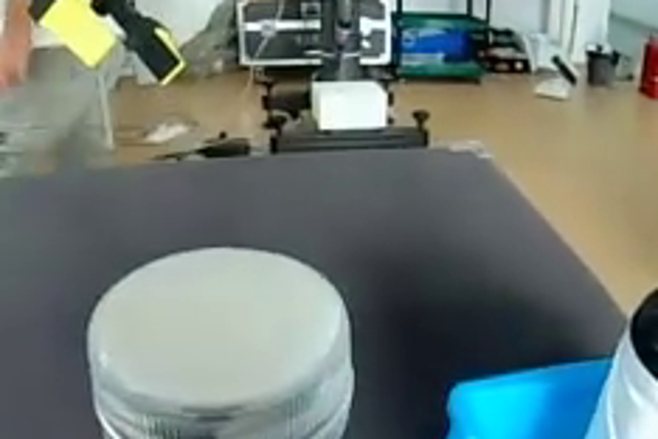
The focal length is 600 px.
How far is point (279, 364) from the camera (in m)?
0.078
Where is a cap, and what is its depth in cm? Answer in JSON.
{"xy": [223, 378], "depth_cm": 7.7}
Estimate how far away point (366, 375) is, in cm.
35.6
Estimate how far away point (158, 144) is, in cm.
286.0
